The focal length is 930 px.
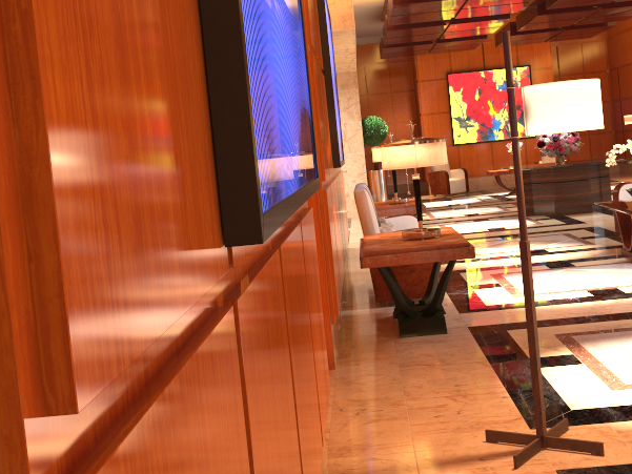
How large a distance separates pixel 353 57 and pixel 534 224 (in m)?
4.14

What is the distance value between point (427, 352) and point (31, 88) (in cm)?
514

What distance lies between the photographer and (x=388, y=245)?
20.2ft

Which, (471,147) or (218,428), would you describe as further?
(471,147)

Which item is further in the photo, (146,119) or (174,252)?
(174,252)

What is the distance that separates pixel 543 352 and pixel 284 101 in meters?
3.64

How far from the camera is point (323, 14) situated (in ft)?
23.2

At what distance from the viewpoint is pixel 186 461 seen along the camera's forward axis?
985 millimetres

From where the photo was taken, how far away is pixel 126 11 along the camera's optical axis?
0.89 m

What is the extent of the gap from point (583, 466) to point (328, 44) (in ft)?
14.4

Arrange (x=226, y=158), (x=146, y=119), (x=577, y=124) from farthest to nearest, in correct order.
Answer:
(x=577, y=124)
(x=226, y=158)
(x=146, y=119)

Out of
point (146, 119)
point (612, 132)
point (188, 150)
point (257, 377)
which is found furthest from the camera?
point (612, 132)

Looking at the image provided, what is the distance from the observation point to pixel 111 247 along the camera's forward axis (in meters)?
0.77

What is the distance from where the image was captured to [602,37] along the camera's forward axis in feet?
78.5

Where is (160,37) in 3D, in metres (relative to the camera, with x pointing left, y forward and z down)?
(0.17, 1.04, -0.22)

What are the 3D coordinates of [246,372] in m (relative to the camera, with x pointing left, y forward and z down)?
(0.11, 1.48, 0.21)

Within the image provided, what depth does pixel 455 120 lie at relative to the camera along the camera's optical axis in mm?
22030

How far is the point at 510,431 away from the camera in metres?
3.99

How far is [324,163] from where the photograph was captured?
548cm

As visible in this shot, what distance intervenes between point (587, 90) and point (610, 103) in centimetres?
2183

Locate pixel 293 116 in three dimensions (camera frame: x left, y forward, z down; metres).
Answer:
(0.06, 2.38, -0.31)

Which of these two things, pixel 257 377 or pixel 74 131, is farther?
pixel 257 377

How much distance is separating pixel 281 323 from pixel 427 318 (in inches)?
166
